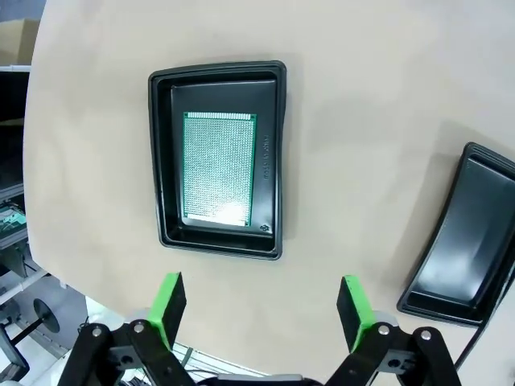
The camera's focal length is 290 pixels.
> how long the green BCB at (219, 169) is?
It's 11.7 centimeters long.
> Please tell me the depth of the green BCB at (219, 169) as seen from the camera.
It's roughly 30.1 centimeters from the lens.
